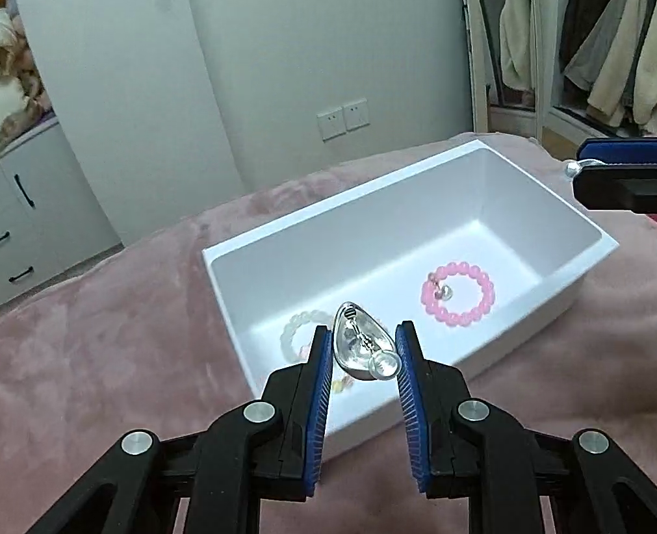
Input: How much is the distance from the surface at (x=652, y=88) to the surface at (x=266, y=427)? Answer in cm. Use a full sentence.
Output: Taking depth into account, the surface at (x=652, y=88) and the surface at (x=266, y=427) are 166.5 cm apart.
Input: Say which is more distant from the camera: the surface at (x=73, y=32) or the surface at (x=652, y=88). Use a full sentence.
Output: Given the surface at (x=73, y=32) and the surface at (x=652, y=88), the farther one from the lens is the surface at (x=652, y=88).
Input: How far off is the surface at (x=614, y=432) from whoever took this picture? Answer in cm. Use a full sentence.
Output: The photo places the surface at (x=614, y=432) at a depth of 24.6 cm.
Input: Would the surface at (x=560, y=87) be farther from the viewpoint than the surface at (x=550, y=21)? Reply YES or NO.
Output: YES.
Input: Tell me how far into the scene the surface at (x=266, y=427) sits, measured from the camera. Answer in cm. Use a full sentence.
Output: The surface at (x=266, y=427) has a depth from the camera of 7.6 cm.
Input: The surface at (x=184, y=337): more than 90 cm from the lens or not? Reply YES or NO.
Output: NO.
